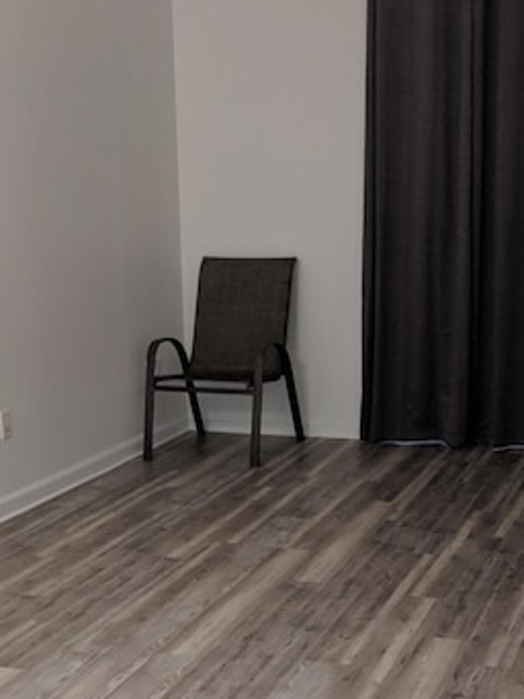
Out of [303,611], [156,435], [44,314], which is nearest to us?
[303,611]

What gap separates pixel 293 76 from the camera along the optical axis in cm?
601

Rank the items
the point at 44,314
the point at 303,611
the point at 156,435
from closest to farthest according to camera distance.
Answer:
1. the point at 303,611
2. the point at 44,314
3. the point at 156,435

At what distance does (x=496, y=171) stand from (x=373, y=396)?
3.65 ft

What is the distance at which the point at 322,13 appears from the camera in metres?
5.91

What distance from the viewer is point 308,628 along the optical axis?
3505 mm

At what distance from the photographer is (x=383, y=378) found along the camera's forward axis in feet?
19.3

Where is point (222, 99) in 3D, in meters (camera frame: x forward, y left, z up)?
(6.15, 0.18, 1.13)

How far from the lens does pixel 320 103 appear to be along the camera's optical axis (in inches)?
235

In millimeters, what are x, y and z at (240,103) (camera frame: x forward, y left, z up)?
(6124, 98, 1111)

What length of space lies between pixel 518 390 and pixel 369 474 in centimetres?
85

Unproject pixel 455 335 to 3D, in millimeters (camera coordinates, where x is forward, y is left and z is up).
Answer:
(5679, -843, 56)

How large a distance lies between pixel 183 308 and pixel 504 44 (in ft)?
6.21

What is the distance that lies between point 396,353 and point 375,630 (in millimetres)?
2521

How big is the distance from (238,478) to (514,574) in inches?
63.3

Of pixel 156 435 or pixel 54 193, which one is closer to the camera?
pixel 54 193

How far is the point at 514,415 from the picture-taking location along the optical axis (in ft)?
18.7

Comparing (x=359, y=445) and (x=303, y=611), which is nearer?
(x=303, y=611)

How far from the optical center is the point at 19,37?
4855 mm

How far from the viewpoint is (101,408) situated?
18.0ft

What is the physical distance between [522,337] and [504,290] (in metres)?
0.22

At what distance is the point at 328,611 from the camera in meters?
3.64

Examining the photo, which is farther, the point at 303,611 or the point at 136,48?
the point at 136,48
